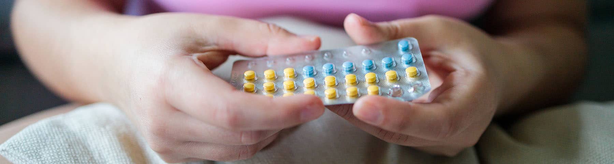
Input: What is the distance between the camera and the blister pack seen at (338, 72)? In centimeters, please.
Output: Maybe 31.2 cm.
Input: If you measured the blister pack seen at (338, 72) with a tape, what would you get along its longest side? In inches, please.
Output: I'd say 3.9 in.
